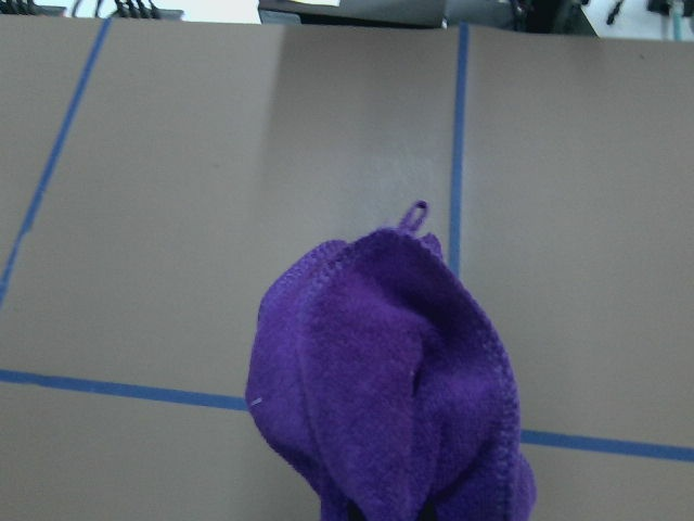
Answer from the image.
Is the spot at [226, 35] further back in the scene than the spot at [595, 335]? yep
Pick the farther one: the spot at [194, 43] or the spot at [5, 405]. the spot at [194, 43]
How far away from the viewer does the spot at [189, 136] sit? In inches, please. around 19.7 in
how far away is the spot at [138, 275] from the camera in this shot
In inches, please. around 17.6 in
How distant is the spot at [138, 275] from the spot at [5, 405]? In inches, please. around 5.7 in
